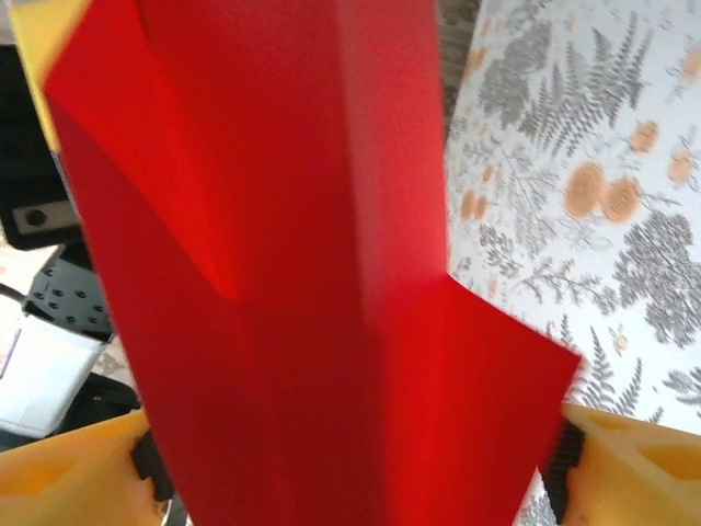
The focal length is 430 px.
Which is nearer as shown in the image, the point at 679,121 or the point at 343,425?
the point at 343,425

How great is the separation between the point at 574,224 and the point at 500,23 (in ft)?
1.074

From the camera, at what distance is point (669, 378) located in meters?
0.219

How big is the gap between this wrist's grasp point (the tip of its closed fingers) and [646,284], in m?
0.225

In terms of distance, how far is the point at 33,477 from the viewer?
0.070 metres

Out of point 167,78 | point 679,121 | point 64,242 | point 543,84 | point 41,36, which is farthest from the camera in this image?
point 543,84

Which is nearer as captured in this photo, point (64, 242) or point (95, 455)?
point (95, 455)

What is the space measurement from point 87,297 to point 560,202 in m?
0.339

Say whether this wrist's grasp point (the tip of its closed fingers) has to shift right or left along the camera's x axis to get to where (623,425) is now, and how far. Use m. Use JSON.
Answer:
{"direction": "right", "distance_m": 0.048}

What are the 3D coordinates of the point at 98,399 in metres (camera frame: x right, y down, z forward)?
(-0.262, 0.140, 0.433)

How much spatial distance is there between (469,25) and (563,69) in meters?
0.356

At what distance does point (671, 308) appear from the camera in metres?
0.224

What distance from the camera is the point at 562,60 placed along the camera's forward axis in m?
0.364

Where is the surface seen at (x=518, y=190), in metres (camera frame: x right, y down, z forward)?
(0.157, -0.069, 0.406)

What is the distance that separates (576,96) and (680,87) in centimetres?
10.1

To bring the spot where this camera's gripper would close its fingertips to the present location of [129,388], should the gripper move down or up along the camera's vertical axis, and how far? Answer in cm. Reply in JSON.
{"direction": "down", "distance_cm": 9.9}

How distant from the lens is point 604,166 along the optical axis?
294 millimetres

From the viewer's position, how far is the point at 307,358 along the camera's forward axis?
0.218ft

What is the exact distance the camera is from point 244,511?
7.1cm

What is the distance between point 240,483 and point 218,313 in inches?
1.14

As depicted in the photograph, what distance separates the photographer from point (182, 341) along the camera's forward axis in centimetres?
6.4

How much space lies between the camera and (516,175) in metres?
0.416

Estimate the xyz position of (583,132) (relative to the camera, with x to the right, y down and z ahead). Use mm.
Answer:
(174, -99, 322)

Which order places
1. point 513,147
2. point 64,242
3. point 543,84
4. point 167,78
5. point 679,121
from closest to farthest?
point 167,78
point 64,242
point 679,121
point 543,84
point 513,147

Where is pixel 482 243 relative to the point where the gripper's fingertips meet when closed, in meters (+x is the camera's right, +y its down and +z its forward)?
(0.140, -0.056, 0.374)

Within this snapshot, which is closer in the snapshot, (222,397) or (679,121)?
(222,397)

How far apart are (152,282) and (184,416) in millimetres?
22
